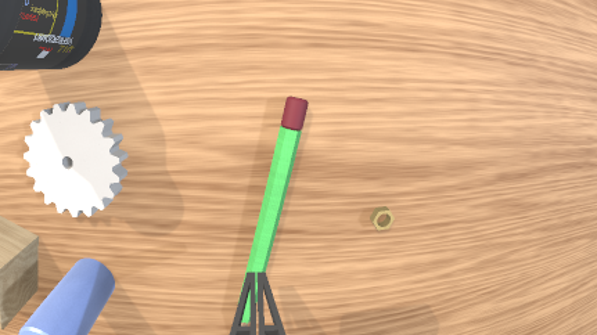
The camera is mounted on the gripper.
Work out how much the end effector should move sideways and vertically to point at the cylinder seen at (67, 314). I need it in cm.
left by 7.9 and down by 1.3
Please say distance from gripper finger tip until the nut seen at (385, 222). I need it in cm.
6.8
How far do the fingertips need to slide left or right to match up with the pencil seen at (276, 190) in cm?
right by 0.9
